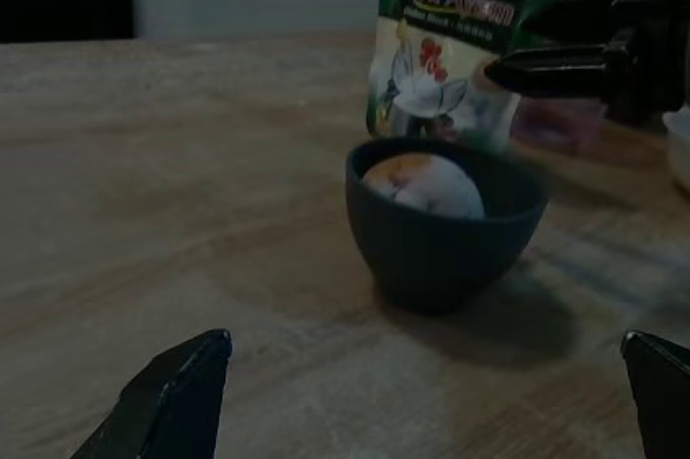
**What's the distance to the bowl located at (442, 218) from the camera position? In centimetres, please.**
27.4 centimetres

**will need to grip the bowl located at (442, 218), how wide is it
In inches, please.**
3.3 inches

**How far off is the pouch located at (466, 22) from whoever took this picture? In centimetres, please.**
45.8 centimetres

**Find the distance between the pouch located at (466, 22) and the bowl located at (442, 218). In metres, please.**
0.238 metres

